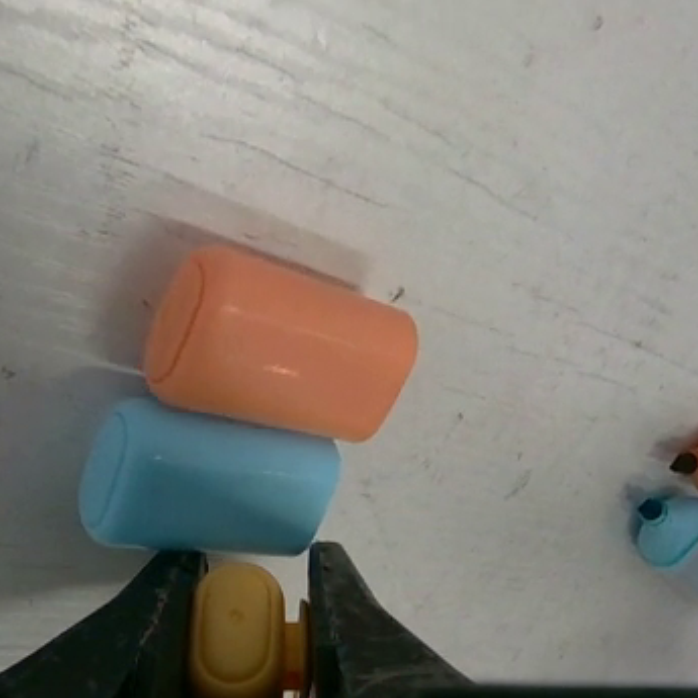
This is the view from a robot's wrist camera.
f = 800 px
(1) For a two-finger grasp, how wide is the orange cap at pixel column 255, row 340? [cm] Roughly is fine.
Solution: 2 cm
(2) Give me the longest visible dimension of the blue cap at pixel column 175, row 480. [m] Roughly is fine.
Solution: 0.04 m
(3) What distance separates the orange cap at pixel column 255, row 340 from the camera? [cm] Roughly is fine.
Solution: 11 cm
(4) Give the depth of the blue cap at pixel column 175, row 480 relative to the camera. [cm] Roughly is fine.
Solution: 12 cm
